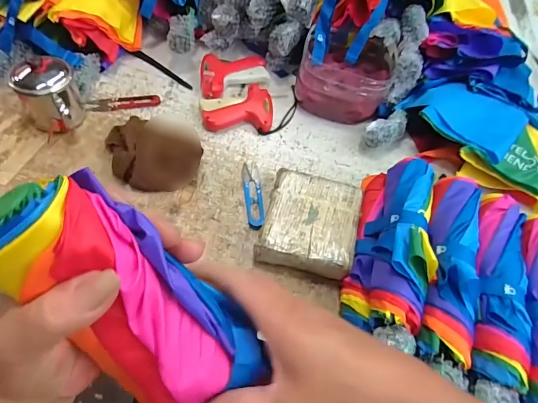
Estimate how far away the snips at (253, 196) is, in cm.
54.4
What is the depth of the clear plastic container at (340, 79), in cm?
65.6
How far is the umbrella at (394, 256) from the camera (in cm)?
45.1
